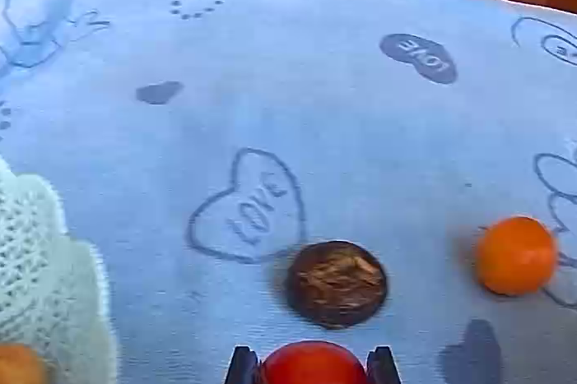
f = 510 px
To shift a zoomed-in viewing window from the dark brown round fruit at x=334, y=279 over to the orange fruit at x=517, y=252, would the window move right or left?
A: left
B: right
B

If a cloth were dragged sideways across the view toward the right, which would be the final one it met, the dark brown round fruit at x=334, y=279 or the orange fruit at x=517, y=252?
A: the orange fruit
B: the dark brown round fruit
A

